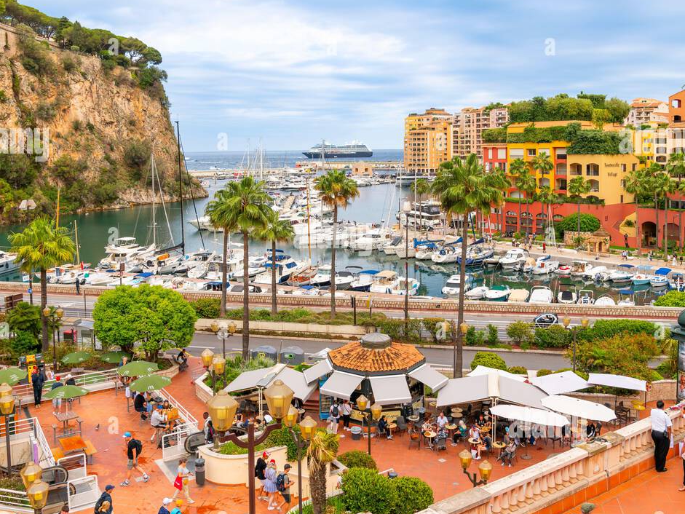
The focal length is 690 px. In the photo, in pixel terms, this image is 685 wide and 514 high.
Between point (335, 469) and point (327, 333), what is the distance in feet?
74.0

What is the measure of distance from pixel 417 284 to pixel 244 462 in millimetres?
53575

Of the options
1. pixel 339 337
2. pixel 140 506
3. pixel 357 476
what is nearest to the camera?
pixel 357 476

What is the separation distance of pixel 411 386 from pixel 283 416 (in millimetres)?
12369

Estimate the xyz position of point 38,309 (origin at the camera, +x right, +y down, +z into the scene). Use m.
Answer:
(-14.99, 2.58, 33.68)

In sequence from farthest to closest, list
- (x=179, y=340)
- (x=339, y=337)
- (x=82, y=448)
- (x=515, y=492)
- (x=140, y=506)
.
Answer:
(x=339, y=337) → (x=179, y=340) → (x=82, y=448) → (x=140, y=506) → (x=515, y=492)

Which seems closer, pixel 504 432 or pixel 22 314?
pixel 504 432

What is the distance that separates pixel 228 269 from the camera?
219 feet

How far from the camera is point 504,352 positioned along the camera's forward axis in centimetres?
3631

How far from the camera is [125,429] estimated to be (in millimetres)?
22893

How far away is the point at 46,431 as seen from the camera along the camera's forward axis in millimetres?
22529

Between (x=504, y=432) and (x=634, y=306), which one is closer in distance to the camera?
(x=504, y=432)

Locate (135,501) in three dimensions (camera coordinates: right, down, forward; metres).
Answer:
(-5.28, 6.24, 17.30)

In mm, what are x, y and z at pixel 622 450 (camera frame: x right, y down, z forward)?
(5103, 3533, 12560)

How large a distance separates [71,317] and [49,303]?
17.6 feet

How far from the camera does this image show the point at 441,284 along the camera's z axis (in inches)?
2888

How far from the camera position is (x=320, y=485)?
13.9m

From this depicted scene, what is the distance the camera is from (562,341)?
3599 cm

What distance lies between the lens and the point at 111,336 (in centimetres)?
2992

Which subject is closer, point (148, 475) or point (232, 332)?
point (148, 475)

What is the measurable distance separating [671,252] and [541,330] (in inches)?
1872

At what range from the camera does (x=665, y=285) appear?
6144cm

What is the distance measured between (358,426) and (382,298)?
30714mm
